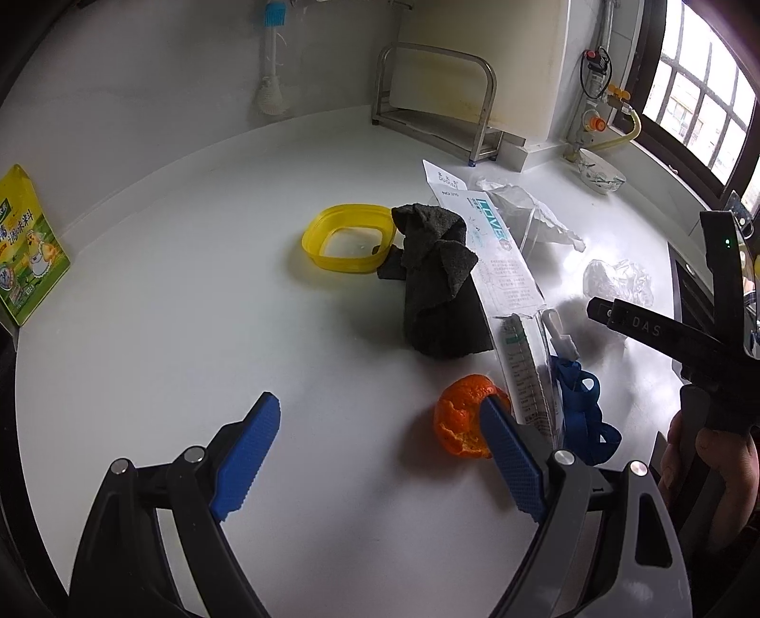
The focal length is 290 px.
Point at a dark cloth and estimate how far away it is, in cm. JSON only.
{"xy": [439, 285], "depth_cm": 16.3}
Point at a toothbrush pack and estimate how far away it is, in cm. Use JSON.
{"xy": [508, 294], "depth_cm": 16.5}
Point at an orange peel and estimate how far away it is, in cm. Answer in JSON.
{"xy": [458, 420], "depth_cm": 13.3}
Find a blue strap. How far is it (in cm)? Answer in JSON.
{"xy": [581, 403], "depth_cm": 13.4}
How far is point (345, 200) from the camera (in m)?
0.282
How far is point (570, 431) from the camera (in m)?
0.146
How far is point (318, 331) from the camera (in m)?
0.190
